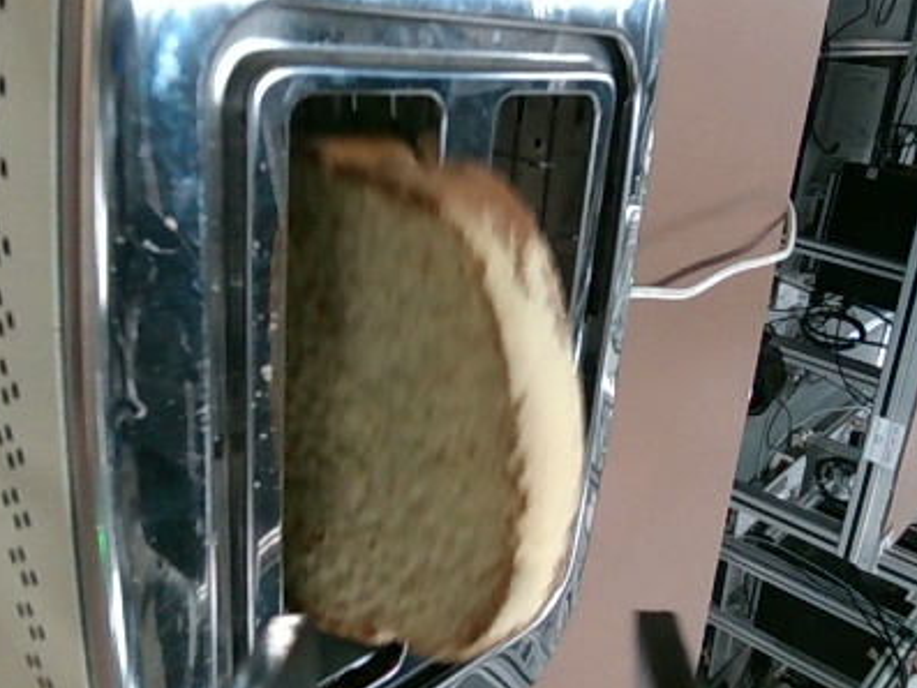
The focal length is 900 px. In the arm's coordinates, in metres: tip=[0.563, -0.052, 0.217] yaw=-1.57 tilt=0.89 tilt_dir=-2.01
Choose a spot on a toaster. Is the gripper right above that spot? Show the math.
Toaster: pixel (137, 232)
Going straight down, the gripper lands at: (397, 598)
Error right in the picture: about -0.027 m
Error up in the picture: about 0.080 m
Picture right, in the arm's axes = (cos(yaw), sin(yaw)) = (cos(-1.57), sin(-1.57)) = (0.001, -1.000)
Picture up, in the arm's axes = (-sin(yaw), cos(yaw)) = (1.000, 0.001)
Move = error right * picture right + error up * picture up = -0.027 * (0.001, -1.000) + 0.080 * (1.000, 0.001) = (0.080, 0.027) m
Goal = tip + move = (0.563, -0.052) + (0.080, 0.027) = (0.643, -0.025) m
Length of the move = sqrt(0.080^2 + 0.027^2) = 0.084 m
Lined up (within 0.02 m)? 0.084 >= 0.02, so no
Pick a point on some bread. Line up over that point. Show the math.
Bread: pixel (426, 405)
Going straight down, the gripper lands at: (397, 598)
Error right in the picture: about 0.010 m
Error up in the picture: about 0.040 m
Picture right, in the arm's axes = (cos(yaw), sin(yaw)) = (cos(-1.57), sin(-1.57)) = (0.001, -1.000)
Picture up, in the arm's axes = (-sin(yaw), cos(yaw)) = (1.000, 0.001)
Move = error right * picture right + error up * picture up = 0.010 * (0.001, -1.000) + 0.040 * (1.000, 0.001) = (0.040, -0.010) m
Goal = tip + move = (0.563, -0.052) + (0.040, -0.010) = (0.603, -0.062) m
Length of the move = sqrt(0.040^2 + (-0.010)^2) = 0.041 m
Lined up before the move (within 0.02 m)? 0.041 >= 0.02, so no
